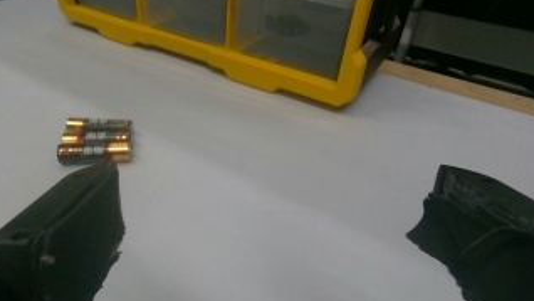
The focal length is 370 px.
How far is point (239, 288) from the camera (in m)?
0.189
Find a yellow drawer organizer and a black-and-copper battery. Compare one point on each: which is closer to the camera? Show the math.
Yellow drawer organizer: pixel (277, 21), depth ≈ 32.8 cm
Black-and-copper battery: pixel (89, 152), depth ≈ 25.3 cm
Depths: 25.3 < 32.8
Closer: black-and-copper battery
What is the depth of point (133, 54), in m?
0.411
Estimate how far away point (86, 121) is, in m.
0.278
